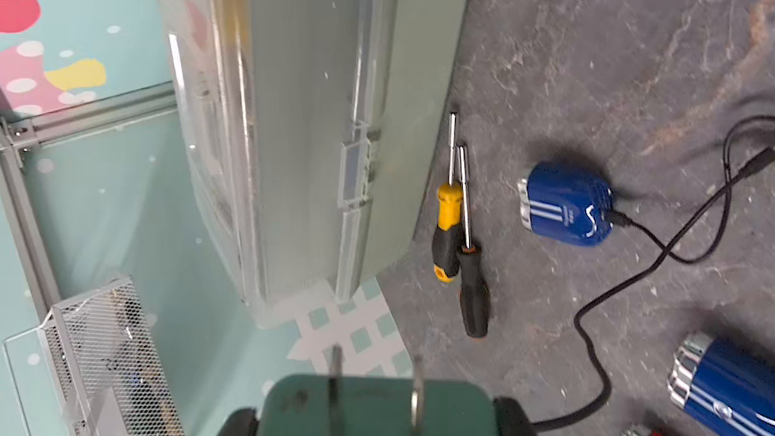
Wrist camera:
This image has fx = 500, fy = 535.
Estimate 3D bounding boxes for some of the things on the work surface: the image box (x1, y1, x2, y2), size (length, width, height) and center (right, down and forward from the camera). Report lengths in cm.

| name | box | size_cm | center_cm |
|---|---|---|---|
| blue cylindrical device | [518, 162, 613, 247] | [5.9, 4.8, 3.5] | [13.9, -1.6, 38.6] |

